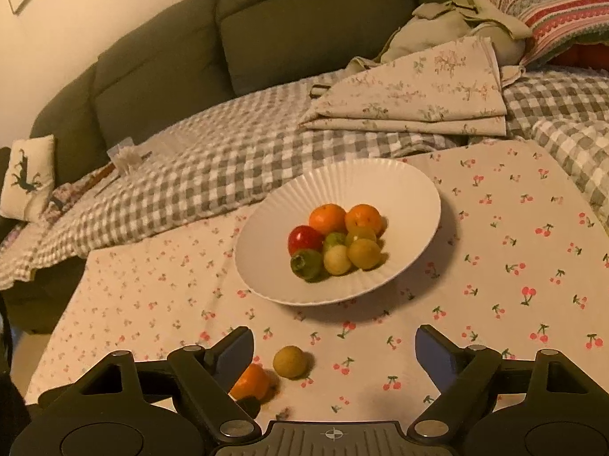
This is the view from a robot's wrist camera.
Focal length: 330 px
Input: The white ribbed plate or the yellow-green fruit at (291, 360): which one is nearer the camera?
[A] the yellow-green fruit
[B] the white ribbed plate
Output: A
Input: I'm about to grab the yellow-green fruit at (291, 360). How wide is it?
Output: 1.1 in
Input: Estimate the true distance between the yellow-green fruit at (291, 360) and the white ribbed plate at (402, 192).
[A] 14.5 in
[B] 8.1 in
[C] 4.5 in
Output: B
